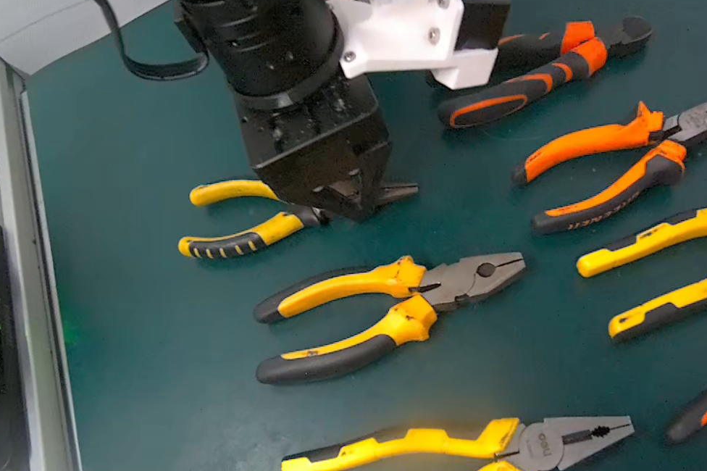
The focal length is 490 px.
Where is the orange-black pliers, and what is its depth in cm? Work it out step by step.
Location: (674, 132)
Edge pixels: (637, 109), (671, 184)
Span in pixels = √((671 − 637)² + (184 − 109)²) = 82 px
True span ≈ 4.8 cm
Depth = focal length × true span ÷ span in pixels = 490 × 4.8 ÷ 82 = 28.7 cm
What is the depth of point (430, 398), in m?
0.274
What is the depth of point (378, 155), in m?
0.258
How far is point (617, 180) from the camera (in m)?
0.293
